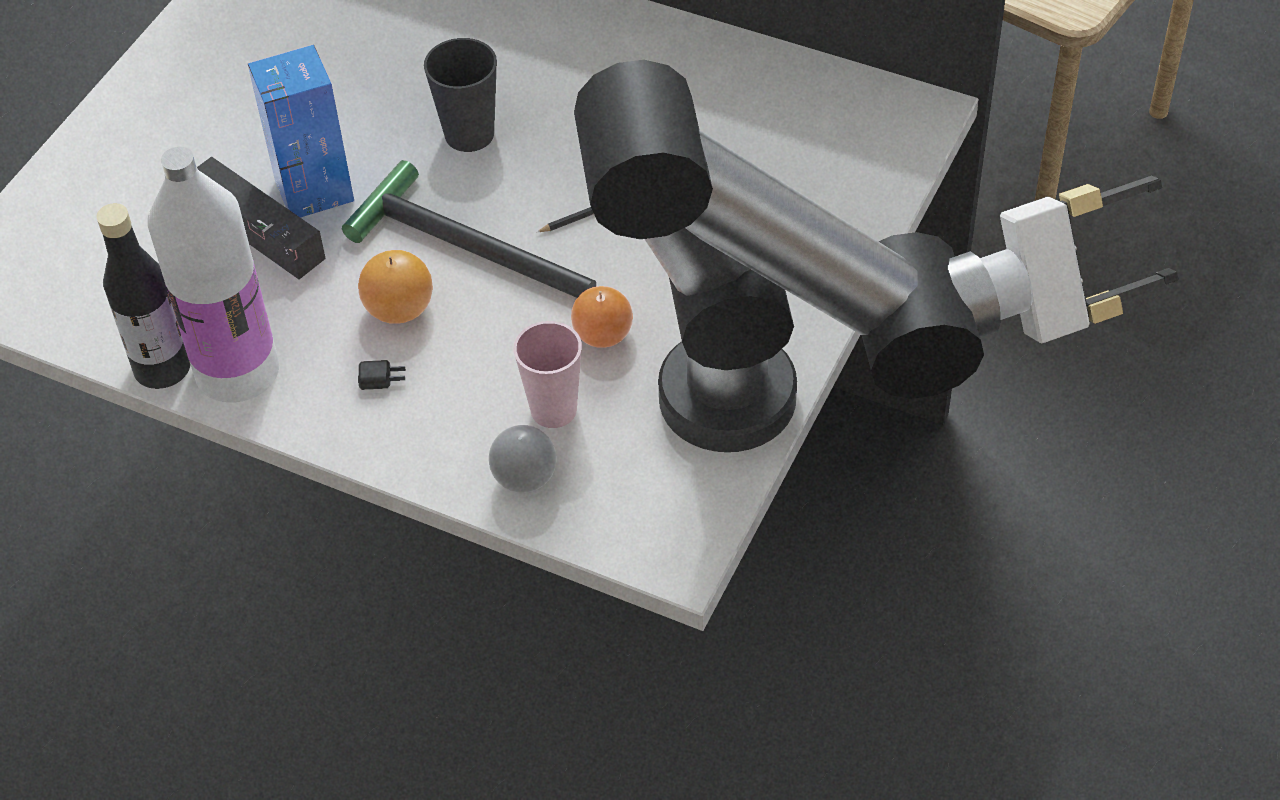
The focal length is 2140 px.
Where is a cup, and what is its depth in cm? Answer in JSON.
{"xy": [550, 371], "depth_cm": 207.8}
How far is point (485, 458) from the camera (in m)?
2.14
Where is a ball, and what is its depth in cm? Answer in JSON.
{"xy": [522, 458], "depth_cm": 206.4}
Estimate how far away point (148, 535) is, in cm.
283.7
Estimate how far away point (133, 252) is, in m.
2.07
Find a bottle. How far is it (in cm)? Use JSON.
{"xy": [212, 282], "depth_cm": 205.1}
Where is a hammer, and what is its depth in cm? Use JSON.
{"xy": [454, 233], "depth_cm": 229.9}
